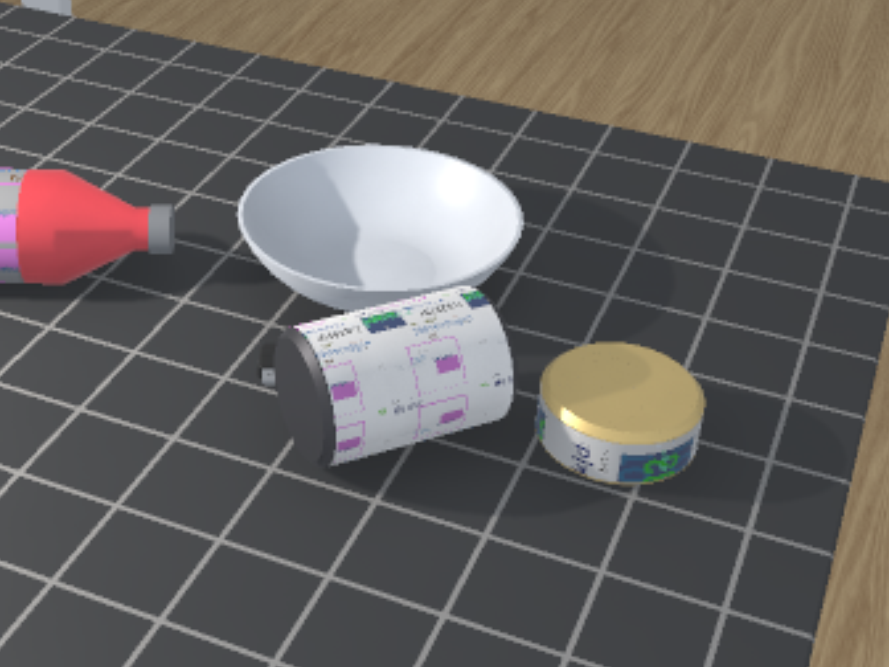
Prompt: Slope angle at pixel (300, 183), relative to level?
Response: about 57 deg

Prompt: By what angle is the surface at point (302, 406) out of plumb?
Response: about 0 deg

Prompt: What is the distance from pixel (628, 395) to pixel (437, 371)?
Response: about 10.4 centimetres

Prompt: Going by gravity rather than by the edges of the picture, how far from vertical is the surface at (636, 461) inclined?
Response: about 0 deg

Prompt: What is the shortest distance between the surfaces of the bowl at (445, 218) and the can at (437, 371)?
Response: about 1.8 centimetres

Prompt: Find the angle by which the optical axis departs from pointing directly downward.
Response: about 55 deg

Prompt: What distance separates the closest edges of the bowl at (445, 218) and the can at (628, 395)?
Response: about 7.2 centimetres

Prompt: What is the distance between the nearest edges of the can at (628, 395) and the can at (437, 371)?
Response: about 1.4 centimetres

